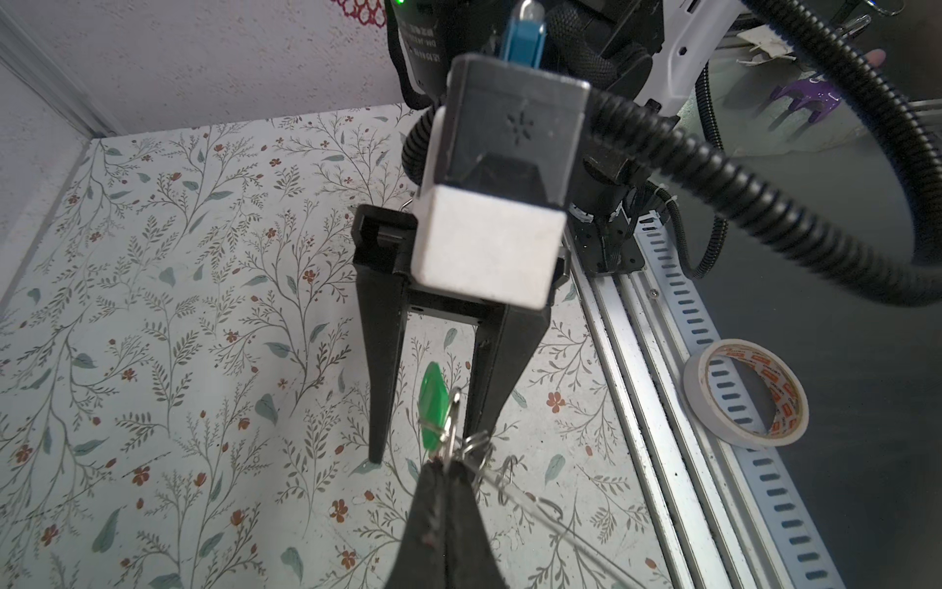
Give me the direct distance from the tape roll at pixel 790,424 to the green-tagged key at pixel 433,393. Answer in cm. 37.9
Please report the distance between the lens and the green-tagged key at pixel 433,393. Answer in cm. 11.1
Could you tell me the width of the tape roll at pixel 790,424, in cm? 9.4
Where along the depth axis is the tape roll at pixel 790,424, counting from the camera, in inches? 11.8
